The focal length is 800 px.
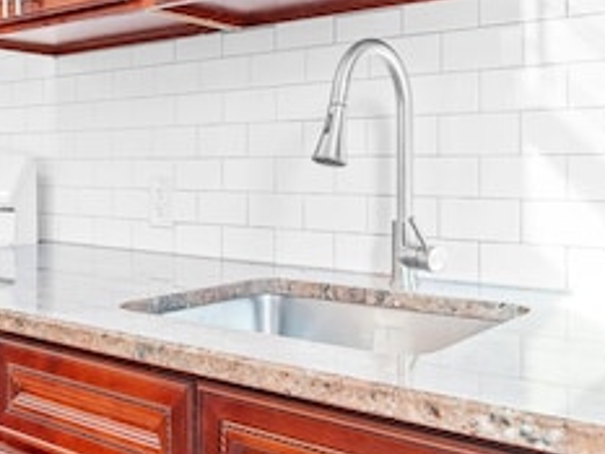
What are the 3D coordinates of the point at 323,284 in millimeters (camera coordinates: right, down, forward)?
(38, 107, 1559)

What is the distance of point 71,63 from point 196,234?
0.66m

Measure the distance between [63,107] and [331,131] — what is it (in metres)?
1.11

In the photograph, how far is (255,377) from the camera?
97 centimetres

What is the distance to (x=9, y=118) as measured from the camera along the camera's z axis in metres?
2.41

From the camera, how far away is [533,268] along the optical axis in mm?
1467

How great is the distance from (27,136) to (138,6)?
941 millimetres

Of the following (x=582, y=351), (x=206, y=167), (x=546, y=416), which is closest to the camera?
(x=546, y=416)

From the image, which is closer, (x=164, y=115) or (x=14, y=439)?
(x=14, y=439)

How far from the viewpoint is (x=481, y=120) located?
1.51m

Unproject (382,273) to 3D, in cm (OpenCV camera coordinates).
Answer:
(16, 9, 165)

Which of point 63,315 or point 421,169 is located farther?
point 421,169

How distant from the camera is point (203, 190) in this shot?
1.94 metres

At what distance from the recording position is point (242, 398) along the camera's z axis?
3.32 ft

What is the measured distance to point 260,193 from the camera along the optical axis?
1.83m

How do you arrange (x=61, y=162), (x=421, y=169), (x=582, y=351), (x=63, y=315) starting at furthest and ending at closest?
(x=61, y=162)
(x=421, y=169)
(x=63, y=315)
(x=582, y=351)

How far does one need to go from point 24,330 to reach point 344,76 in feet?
2.29

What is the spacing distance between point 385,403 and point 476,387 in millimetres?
95

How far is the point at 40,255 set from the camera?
2.00 m

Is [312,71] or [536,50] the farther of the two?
[312,71]

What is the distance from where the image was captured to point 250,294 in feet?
5.28

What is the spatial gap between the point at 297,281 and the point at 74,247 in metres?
0.85

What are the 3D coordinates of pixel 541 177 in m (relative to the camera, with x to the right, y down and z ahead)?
(0.42, -0.09, 1.45)
